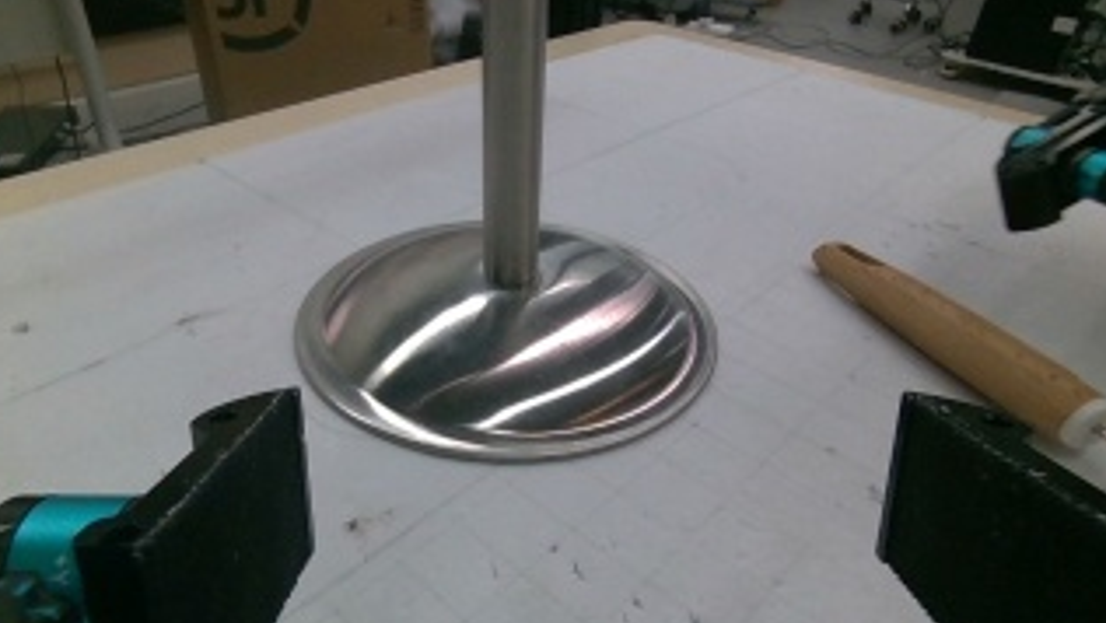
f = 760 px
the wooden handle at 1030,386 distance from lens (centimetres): 23.3
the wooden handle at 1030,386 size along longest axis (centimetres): 12.0
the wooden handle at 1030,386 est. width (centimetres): 1.9
